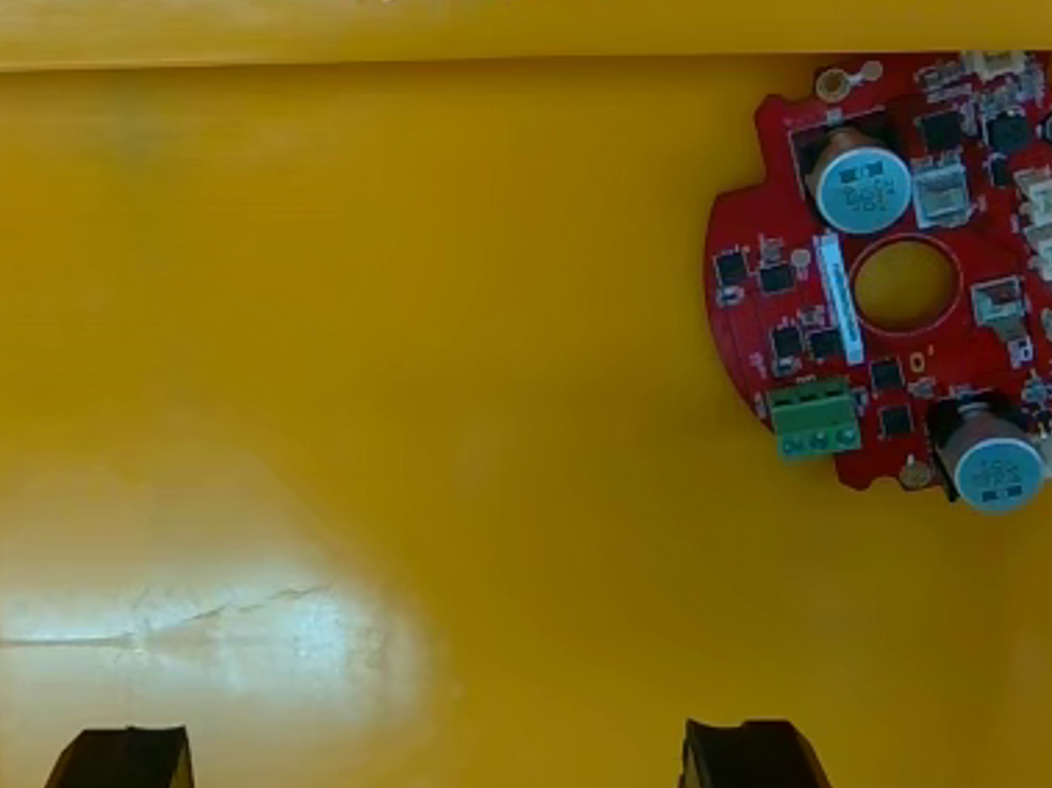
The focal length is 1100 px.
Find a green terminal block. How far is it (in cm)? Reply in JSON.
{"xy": [825, 417], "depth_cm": 21.3}
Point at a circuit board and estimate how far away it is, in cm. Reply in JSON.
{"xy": [1039, 220], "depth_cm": 19.7}
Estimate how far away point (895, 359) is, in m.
0.212
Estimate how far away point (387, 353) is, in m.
0.219
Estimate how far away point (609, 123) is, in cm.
20.5
